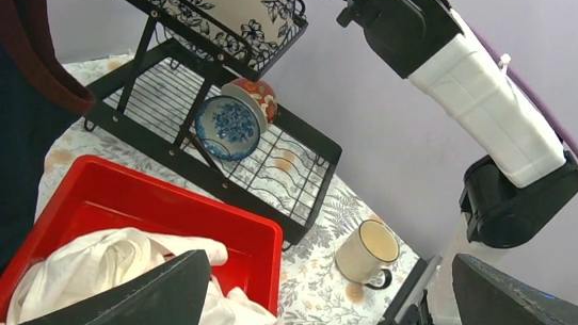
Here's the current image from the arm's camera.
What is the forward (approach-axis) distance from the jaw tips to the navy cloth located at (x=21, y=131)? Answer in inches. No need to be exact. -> 8 in more.
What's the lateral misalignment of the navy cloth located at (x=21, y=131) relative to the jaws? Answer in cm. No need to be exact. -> Roughly 26 cm to the left for the navy cloth located at (x=21, y=131).
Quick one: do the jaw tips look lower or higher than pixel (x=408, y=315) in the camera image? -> The jaw tips are higher in the camera image.
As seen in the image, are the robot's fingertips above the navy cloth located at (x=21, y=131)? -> No.
